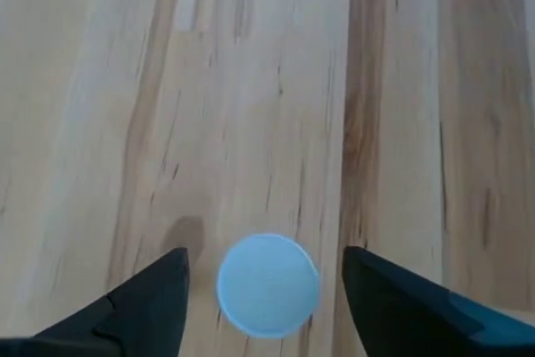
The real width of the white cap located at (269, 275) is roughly 26 millimetres.
